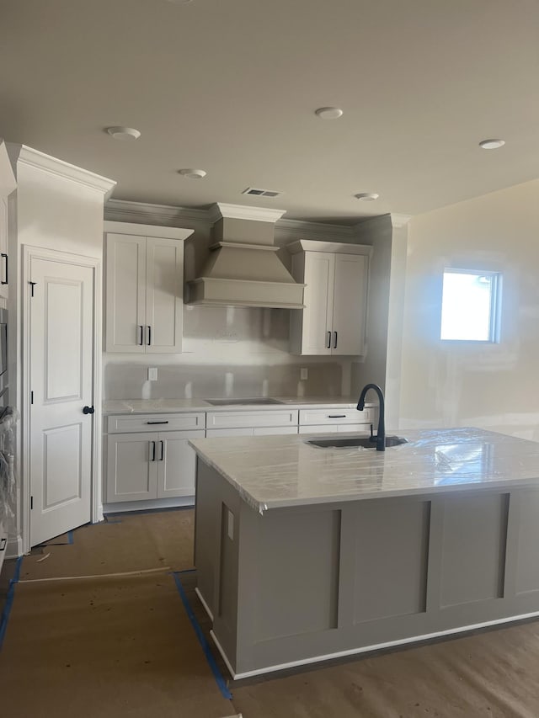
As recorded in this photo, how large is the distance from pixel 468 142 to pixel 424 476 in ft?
6.28

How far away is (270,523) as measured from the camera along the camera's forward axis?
229cm

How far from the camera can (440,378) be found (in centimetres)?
556

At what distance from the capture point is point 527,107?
2.60 metres

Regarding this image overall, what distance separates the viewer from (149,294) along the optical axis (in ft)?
14.9

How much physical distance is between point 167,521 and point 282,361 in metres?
1.93

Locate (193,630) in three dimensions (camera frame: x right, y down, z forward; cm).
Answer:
(-38, 134, 265)

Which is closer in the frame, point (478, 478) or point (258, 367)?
point (478, 478)

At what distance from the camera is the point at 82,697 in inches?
85.0

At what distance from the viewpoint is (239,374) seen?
5.20m

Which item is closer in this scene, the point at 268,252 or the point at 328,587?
the point at 328,587

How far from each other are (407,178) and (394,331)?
5.34 feet

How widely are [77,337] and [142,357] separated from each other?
1018mm

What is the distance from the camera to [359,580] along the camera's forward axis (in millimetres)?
2441

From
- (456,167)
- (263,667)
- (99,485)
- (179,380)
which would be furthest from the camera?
(179,380)

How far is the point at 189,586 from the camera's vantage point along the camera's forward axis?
10.2ft

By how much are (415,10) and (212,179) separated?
2266mm

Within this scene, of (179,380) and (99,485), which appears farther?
(179,380)

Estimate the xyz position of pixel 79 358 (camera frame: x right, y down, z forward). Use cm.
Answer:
(-137, -1, 389)

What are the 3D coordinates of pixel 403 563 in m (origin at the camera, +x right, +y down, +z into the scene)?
(0.63, 0.96, 2.53)

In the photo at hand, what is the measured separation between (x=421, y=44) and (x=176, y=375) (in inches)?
139

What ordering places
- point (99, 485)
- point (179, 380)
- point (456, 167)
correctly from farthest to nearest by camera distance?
1. point (179, 380)
2. point (99, 485)
3. point (456, 167)

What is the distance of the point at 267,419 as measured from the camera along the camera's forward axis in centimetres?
468
